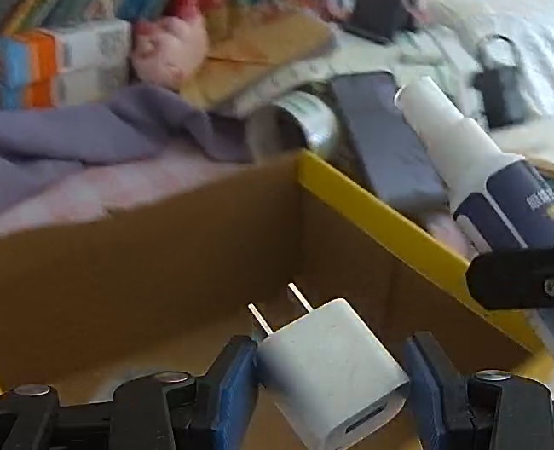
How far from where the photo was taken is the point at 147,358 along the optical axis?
0.418 metres

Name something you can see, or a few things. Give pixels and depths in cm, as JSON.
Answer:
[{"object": "white charger", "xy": [335, 379], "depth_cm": 13.7}, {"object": "cardboard box", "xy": [130, 264], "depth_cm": 38.2}]

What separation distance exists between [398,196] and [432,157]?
1.166 ft

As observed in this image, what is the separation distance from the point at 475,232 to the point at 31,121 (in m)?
0.512

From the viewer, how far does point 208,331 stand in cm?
44.3

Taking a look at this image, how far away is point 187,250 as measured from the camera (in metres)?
0.402

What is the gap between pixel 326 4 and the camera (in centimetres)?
77.0

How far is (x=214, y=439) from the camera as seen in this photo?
3.99 inches

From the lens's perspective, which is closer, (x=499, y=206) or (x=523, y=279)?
(x=523, y=279)

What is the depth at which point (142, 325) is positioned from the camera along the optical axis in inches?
16.18

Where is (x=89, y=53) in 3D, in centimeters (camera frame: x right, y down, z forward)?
(-20.3, -18.0, 64.2)

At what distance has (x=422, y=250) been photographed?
347mm

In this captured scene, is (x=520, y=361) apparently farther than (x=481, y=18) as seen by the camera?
No

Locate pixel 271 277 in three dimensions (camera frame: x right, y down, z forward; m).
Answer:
(-0.004, 0.038, 0.459)

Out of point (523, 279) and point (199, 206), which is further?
point (199, 206)

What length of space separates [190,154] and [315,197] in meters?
0.279

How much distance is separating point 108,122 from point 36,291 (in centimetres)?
33.4

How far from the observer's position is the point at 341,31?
771 mm
